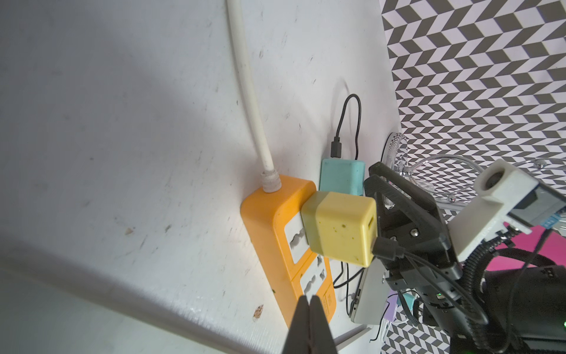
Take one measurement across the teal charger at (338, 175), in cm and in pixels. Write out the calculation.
Actual span ≈ 4.4 cm
Edges: (320, 173), (363, 178)
Span in the image = √((363 − 320)² + (178 − 173)²) = 43 px
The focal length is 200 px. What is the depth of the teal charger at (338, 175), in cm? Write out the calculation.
Distance from the camera = focal length × actual span / span in the image = 200 × 4.4 / 43 = 20.5 cm
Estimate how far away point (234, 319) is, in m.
0.146
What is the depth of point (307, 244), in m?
0.155
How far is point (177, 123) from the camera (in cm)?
9.9
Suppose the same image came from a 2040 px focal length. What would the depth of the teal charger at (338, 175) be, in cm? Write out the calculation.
Distance from the camera = focal length × actual span / span in the image = 2040 × 4.4 / 43 = 208.7 cm
